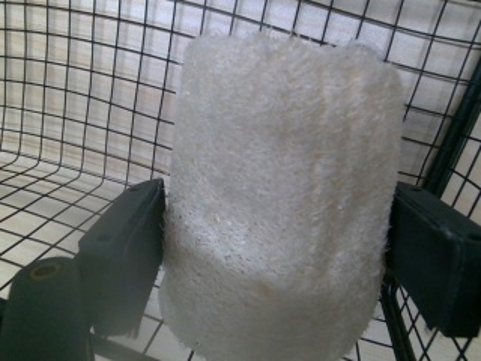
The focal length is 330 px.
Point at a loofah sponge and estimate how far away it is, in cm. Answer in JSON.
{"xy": [289, 124], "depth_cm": 6.7}
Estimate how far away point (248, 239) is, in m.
0.074
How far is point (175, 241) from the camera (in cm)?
8.4
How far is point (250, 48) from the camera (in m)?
0.067
